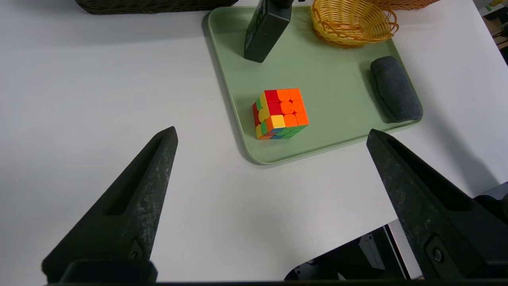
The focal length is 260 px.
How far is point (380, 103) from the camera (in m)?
0.475
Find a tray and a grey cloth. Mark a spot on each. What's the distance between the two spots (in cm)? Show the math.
Tray: at (307, 64), depth ≈ 45.0 cm
Grey cloth: at (399, 100), depth ≈ 44.0 cm
Difference in the image plane ≈ 17.0 cm
Depth difference = 45.0 − 44.0 = 1.0 cm
Total distance = √(difference in the image plane² + depth difference²) = √(17.0² + 1.0²) = 17.0 cm
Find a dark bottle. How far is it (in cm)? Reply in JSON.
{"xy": [268, 24], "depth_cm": 33.5}
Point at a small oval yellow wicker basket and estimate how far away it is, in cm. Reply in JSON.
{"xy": [351, 24], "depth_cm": 49.4}
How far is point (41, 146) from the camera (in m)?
0.294
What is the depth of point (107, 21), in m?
0.360
